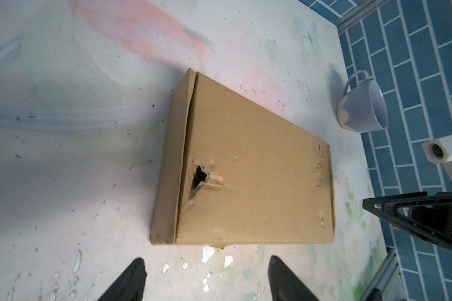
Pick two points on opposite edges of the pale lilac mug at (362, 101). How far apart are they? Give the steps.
Real span ≈ 12.1 cm
Edge pixels: (337, 105), (383, 98)
Apparent span = √((383 − 337)² + (105 − 98)²) = 47 px
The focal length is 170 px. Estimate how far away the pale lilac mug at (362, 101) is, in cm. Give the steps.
Distance = focal length × real span / apparent span = 170 × 12.1 / 47 = 43.8 cm
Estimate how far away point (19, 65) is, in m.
0.15
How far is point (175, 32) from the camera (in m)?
0.24
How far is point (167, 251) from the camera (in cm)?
19.5
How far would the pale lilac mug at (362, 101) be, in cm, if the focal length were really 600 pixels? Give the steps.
Distance = focal length × real span / apparent span = 600 × 12.1 / 47 = 154.5 cm
